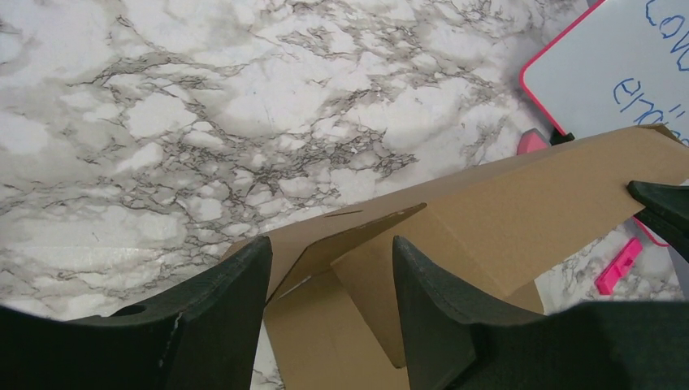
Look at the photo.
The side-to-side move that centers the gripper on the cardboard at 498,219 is 8.8cm right.
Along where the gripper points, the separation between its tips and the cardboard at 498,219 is 3.0cm.
